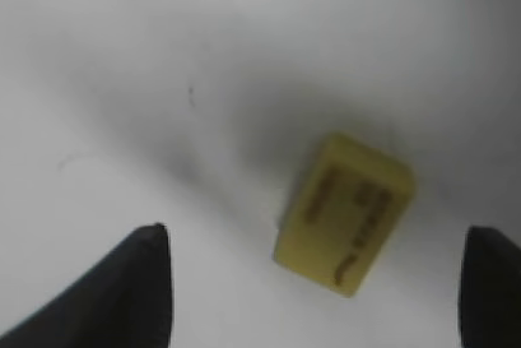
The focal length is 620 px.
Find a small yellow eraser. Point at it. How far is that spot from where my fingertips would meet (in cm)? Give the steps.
Where the fingertips would meet: at (313, 289), depth: about 12.0 cm
Small yellow eraser: at (344, 214), depth: about 14.3 cm
Forward = object depth - fingertip depth = 14.3 - 12.0 = 2.3 cm
Right of the fingertips: about 0.8 cm
Down from the fingertips: about -1.0 cm
Straight-line distance = sqrt(forward^2 + right^2 + down^2) = sqrt(2.3^2 + 0.8^2 + (-1.0)^2) = 2.6 cm
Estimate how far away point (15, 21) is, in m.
0.145
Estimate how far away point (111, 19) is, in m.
0.142
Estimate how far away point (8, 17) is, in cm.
14.5
